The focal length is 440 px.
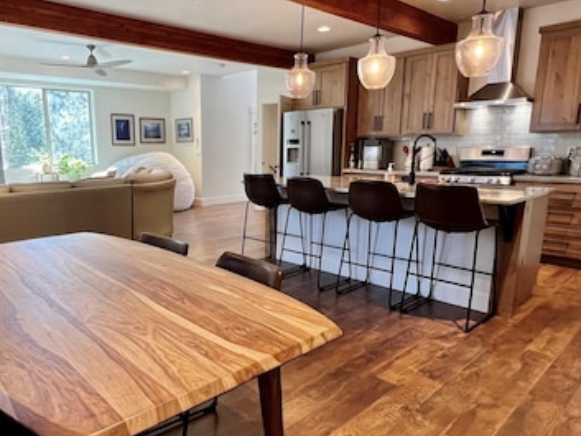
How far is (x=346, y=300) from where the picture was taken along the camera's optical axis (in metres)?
3.62

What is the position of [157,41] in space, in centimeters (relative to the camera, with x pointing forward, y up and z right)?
(493, 201, -156)

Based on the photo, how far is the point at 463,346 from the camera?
2903 millimetres

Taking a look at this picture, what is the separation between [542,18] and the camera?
204 inches

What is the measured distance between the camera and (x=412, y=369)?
8.42ft

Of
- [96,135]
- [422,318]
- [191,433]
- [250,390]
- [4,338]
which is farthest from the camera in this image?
[96,135]

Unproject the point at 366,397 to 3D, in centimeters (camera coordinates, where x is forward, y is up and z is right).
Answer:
(225, -89, 35)

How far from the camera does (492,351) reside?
9.38ft

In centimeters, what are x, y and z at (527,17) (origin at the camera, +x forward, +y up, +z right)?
(528, 214, 245)

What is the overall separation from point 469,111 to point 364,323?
12.1ft

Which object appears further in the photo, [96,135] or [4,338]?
[96,135]

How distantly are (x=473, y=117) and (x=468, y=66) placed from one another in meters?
2.61

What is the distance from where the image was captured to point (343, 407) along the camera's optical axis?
84.8 inches

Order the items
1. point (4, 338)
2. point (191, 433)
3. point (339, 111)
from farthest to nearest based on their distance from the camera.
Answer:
point (339, 111) → point (191, 433) → point (4, 338)

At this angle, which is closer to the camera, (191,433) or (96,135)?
(191,433)

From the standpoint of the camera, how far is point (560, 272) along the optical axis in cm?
467

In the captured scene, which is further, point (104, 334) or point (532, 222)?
point (532, 222)

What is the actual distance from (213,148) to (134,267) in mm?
7079

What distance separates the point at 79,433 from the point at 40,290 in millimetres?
848

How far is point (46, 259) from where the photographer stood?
1.77 meters

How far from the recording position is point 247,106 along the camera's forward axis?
8662 mm

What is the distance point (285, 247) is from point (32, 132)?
5.66 m

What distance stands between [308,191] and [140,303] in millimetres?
2494
